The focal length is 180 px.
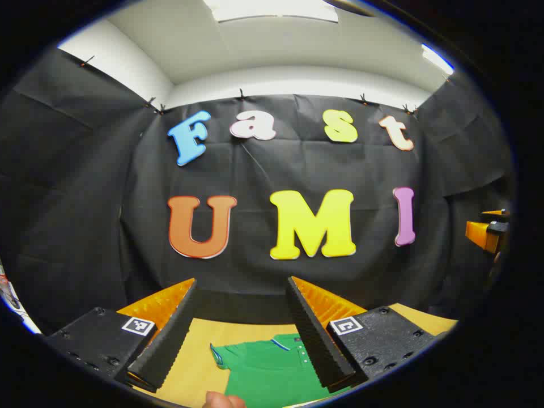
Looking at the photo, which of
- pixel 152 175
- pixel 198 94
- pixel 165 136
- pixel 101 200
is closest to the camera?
pixel 101 200

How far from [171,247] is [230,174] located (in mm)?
430

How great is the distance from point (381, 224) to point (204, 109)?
1.19m

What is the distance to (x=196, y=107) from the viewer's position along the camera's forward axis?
0.94 m

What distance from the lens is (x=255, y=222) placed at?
0.68 m

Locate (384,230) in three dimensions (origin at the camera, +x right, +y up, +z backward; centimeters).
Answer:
(48.0, -12.3, -65.2)

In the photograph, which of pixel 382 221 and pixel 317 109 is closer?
pixel 382 221

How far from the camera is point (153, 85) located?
4.768 ft

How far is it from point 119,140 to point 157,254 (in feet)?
2.29

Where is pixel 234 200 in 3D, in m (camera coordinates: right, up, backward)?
(-0.149, 0.017, -0.710)

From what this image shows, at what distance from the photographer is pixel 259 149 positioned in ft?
2.66

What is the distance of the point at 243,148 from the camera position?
815mm

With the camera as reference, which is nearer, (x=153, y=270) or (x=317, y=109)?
(x=153, y=270)

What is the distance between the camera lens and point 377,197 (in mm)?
715

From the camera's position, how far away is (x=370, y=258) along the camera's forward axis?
2.020ft

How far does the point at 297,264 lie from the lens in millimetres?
622

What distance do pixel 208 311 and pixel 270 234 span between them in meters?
0.44
